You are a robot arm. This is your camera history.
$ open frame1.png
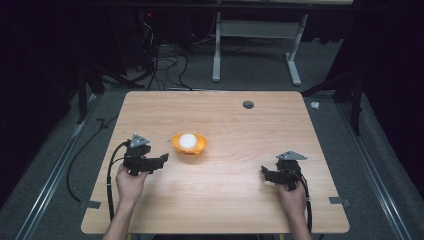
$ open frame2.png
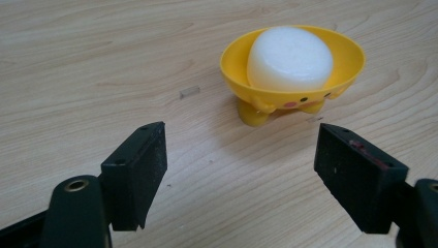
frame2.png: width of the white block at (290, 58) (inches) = 2.5
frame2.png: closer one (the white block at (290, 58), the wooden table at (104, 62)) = white block
